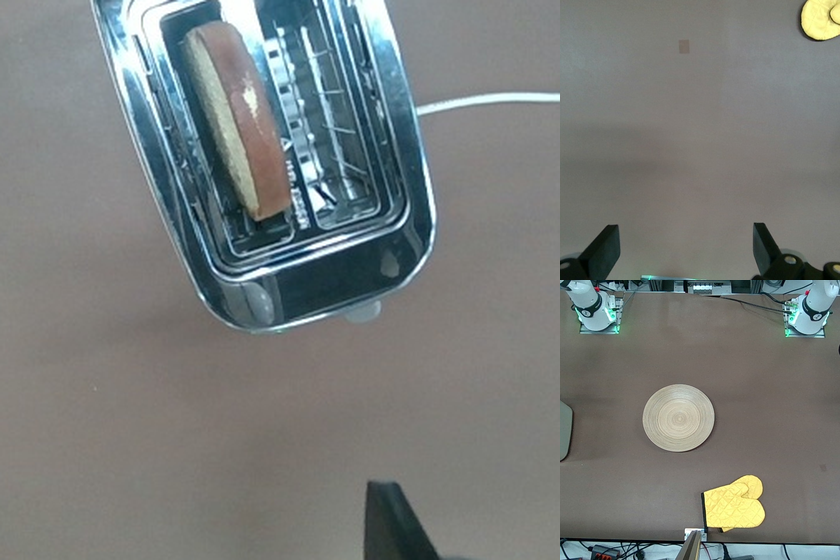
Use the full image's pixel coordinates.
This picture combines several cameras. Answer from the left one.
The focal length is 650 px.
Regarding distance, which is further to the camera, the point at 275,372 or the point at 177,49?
the point at 275,372

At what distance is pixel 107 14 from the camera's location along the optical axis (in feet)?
1.094

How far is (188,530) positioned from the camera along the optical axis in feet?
2.056

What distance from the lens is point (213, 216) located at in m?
0.370

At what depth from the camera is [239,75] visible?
0.300m

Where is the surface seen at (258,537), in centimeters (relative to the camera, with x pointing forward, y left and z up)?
(63.5, 2.2, -25.2)

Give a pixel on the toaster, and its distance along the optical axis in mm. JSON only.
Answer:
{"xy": [338, 269], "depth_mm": 380}

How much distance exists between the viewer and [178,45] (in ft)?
1.139

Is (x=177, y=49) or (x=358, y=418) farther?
(x=358, y=418)

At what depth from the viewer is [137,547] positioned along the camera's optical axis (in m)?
0.627

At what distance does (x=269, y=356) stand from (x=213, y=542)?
20.2 centimetres

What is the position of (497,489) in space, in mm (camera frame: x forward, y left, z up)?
(644, -209, -202)

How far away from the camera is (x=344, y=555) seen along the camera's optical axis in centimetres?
64.9

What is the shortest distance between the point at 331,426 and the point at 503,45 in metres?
0.362

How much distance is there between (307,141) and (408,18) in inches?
6.05

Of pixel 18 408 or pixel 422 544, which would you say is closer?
pixel 422 544

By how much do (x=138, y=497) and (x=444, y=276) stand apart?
0.353 metres

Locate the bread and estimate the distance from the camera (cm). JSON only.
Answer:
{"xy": [238, 117], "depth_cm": 30.3}

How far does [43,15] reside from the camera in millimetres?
493
